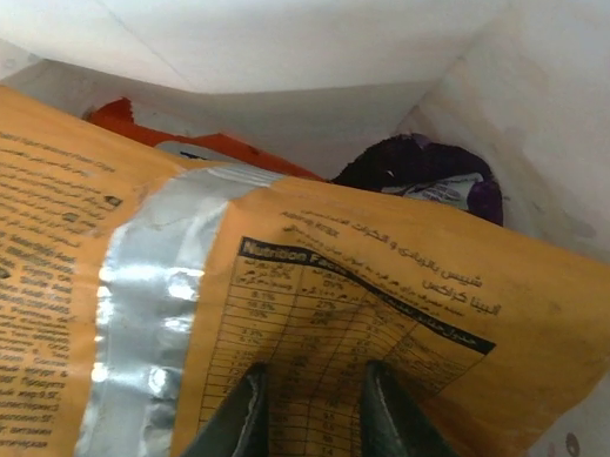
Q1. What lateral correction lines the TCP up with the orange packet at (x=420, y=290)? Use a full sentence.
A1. With respect to the gripper tips, the lateral displacement of the orange packet at (x=420, y=290) is 0.7 inches to the right.

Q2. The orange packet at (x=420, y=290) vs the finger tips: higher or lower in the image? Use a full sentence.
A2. In the image, the orange packet at (x=420, y=290) appears higher than the finger tips.

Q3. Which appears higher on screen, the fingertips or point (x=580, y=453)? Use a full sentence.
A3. In the picture, the fingertips appear higher than point (x=580, y=453).

